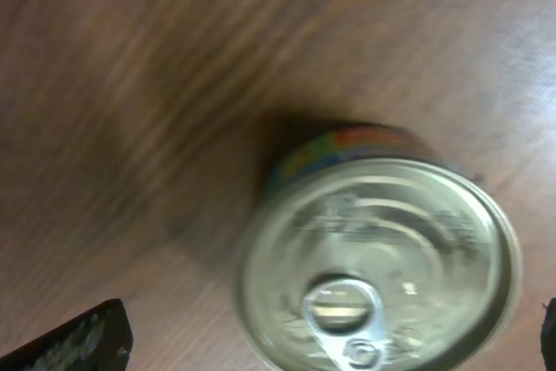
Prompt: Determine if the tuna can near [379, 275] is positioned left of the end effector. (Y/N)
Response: N

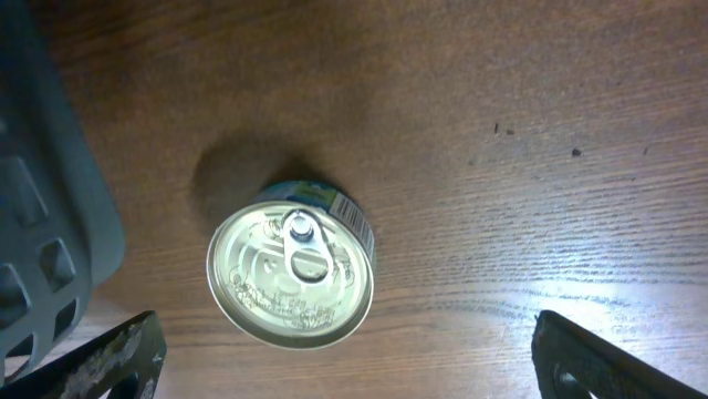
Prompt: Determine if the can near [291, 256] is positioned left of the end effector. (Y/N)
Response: Y

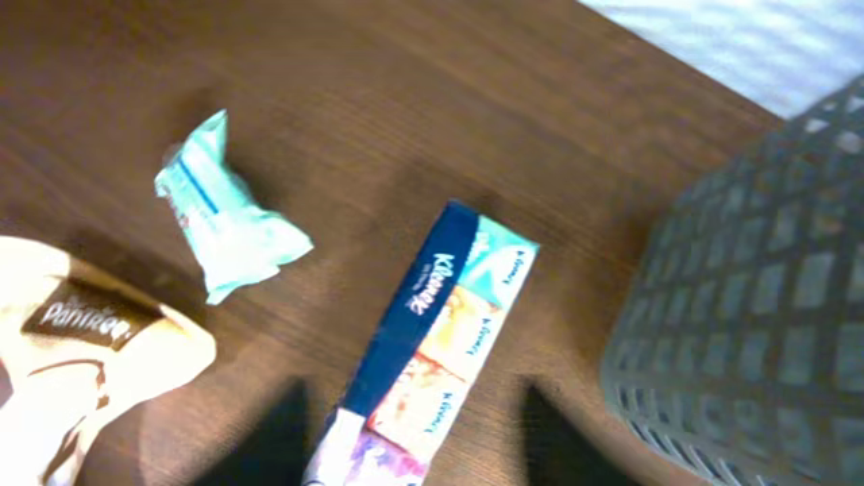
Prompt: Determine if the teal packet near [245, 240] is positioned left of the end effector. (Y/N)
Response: Y

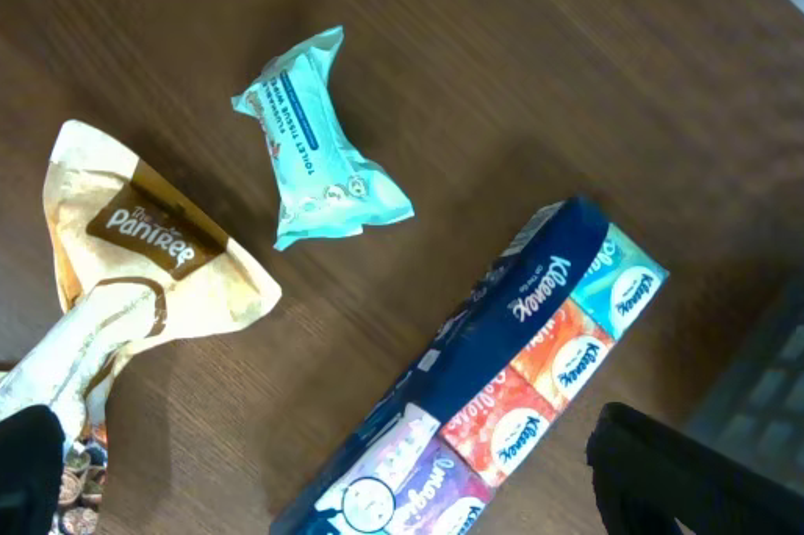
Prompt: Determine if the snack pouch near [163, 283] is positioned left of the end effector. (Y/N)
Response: Y

